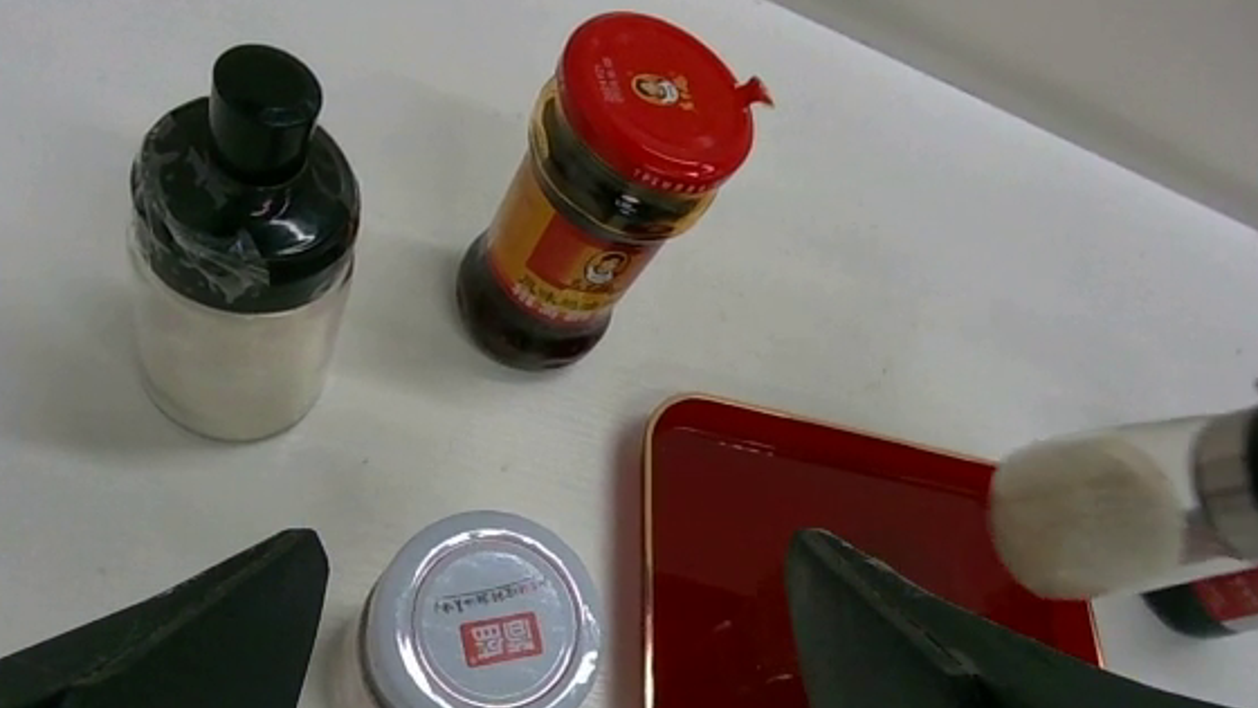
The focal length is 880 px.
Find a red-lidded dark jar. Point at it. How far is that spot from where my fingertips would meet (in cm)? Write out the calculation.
Where the fingertips would meet: at (550, 550), depth ≈ 14.9 cm
Red-lidded dark jar: at (596, 196), depth ≈ 27.3 cm
Forward = object depth − fingertip depth = 27.3 − 14.9 = 12.4 cm
Right of the fingertips ≈ 1.0 cm
Down from the fingertips ≈ -9.7 cm
Distance = √(forward² + right² + down²) = √(12.4² + 1.0² + (-9.7)²) = 15.8 cm
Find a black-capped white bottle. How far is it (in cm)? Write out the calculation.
Position in the image: (241, 241)
Edges: (131, 240), (356, 247)
Size in pixels = √((356 − 131)² + (247 − 240)²) = 225 px
Physical size ≈ 5.8 cm
Distance = focal length × physical size ÷ size in pixels = 880 × 5.8 ÷ 225 = 22.7 cm
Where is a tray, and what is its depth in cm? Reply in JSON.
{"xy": [726, 612], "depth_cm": 36.1}
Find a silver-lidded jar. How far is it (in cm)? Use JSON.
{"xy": [479, 632], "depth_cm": 22.3}
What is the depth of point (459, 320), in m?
0.369
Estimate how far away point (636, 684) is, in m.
0.335
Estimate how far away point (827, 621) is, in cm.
12.4
